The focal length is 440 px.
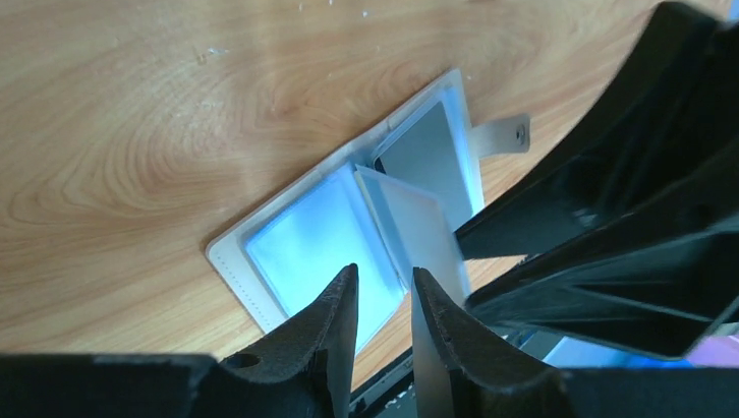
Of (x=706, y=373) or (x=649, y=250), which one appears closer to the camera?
(x=706, y=373)

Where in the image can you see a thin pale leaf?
[412,226]

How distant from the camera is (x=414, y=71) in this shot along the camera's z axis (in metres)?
0.221

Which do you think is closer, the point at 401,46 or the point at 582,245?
the point at 582,245

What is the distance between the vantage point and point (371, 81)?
20.5cm

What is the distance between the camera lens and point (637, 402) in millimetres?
31

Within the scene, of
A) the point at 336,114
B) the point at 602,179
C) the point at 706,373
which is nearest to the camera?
the point at 706,373

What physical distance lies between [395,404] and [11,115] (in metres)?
0.263

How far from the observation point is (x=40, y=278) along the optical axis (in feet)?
0.465

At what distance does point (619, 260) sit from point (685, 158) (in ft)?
0.169

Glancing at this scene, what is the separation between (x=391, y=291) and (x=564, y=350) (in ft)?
1.136

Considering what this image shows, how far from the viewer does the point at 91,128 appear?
0.140 metres

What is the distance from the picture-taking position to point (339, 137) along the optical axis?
7.96 inches

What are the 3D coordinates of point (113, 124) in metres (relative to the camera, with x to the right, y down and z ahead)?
(-0.081, -0.027, 0.143)

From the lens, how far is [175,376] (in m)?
0.033

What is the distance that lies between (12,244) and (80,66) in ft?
0.187

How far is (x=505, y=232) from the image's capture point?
0.596 feet

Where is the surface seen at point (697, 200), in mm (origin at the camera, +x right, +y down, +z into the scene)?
(94, -2, 120)
